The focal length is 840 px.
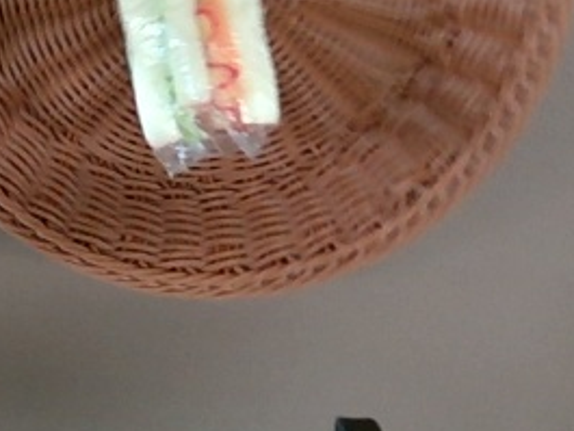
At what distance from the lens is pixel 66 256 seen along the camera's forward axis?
0.381 m

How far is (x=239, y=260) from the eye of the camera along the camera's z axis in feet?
1.316

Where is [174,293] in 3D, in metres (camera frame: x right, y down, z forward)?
(-0.054, 0.037, 0.397)

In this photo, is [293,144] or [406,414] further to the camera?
[406,414]

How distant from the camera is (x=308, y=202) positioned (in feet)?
1.357

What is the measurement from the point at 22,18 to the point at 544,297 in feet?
1.031

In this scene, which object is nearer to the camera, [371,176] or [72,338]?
[371,176]

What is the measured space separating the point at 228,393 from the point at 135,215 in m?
0.139

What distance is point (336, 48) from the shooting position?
1.303ft

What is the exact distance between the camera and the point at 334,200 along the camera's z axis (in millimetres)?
411

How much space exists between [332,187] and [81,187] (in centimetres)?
12.2

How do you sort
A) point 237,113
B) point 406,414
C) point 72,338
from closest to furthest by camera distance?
point 237,113 → point 72,338 → point 406,414

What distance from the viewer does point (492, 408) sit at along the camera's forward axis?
20.29 inches

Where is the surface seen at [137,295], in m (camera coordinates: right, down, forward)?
(-0.082, 0.044, 0.455)

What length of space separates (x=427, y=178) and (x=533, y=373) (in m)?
0.173

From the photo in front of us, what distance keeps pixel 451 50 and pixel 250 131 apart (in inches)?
5.70

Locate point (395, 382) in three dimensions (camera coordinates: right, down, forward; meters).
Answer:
(0.059, 0.094, 0.500)

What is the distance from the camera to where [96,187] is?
1.320 ft

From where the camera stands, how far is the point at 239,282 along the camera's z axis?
395 millimetres

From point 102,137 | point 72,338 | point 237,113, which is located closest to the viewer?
point 237,113

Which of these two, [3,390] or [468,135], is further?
[3,390]

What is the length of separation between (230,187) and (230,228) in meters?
0.023

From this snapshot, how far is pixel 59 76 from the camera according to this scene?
1.268 feet
